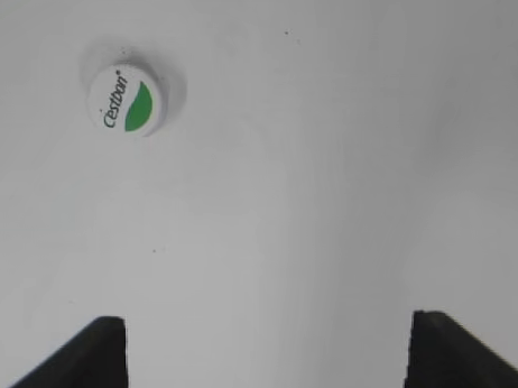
Pointing the TCP at the white cap means moving it in the image up.
The left/right gap between the gripper fingers and the white cap measures 5.7 cm to the left.
The forward offset of the white cap from the gripper's fingertips along the approach axis is 13.0 cm.
